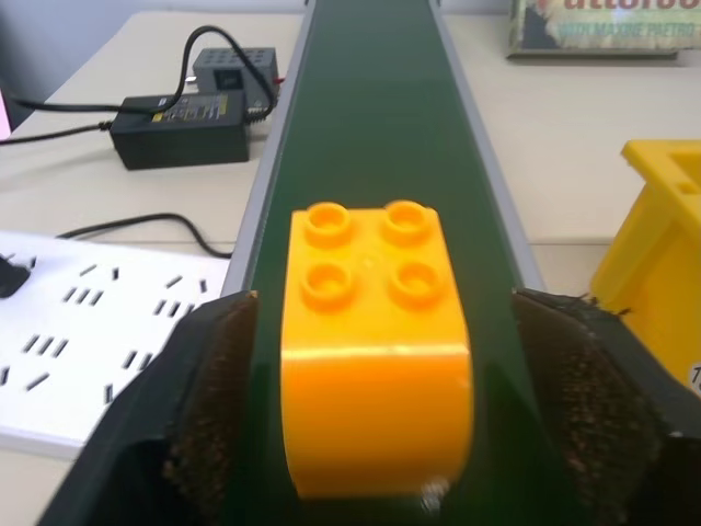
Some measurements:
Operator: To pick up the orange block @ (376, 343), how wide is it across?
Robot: 3 centimetres
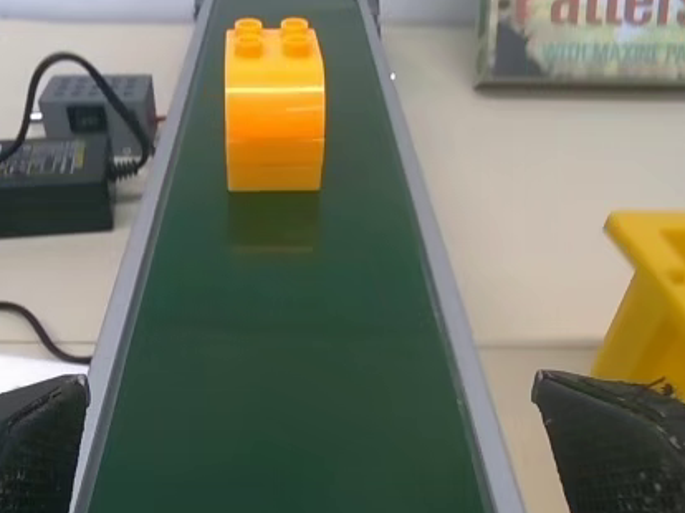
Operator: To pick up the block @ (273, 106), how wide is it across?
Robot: 3 centimetres
